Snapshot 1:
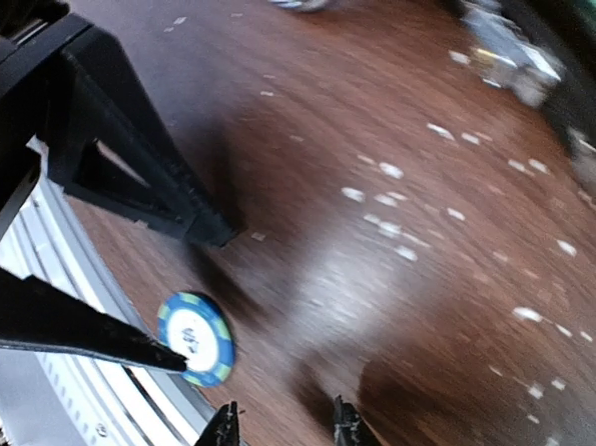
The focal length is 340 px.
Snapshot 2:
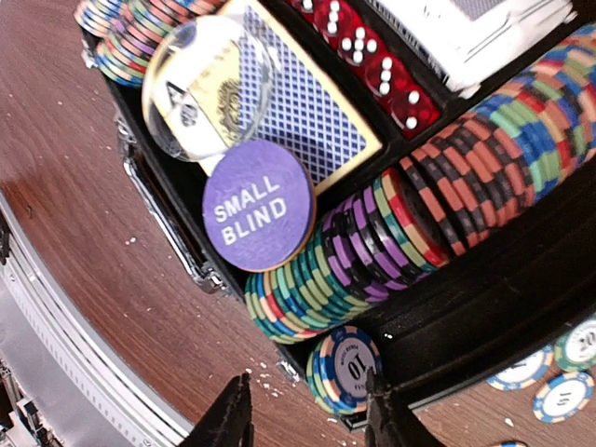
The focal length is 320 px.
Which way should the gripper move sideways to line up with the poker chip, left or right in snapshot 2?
Right.
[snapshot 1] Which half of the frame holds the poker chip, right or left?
Left.
